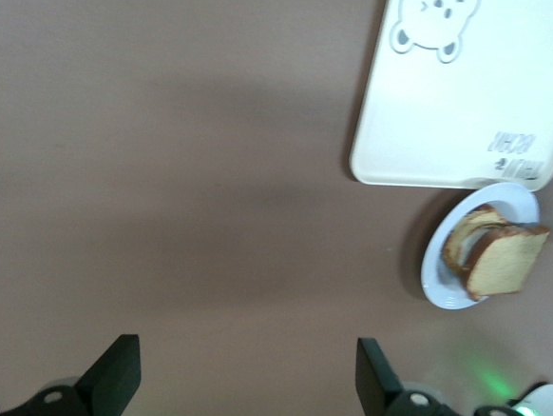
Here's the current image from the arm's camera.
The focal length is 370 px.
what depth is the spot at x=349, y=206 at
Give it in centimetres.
approx. 48.3 cm
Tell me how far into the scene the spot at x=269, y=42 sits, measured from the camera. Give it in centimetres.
approx. 37.1 cm
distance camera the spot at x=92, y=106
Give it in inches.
approx. 13.3 in
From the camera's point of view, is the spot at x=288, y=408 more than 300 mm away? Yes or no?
yes
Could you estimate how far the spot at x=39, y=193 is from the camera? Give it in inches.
approx. 13.7 in
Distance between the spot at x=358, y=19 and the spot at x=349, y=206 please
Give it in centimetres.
approx. 21.7 cm
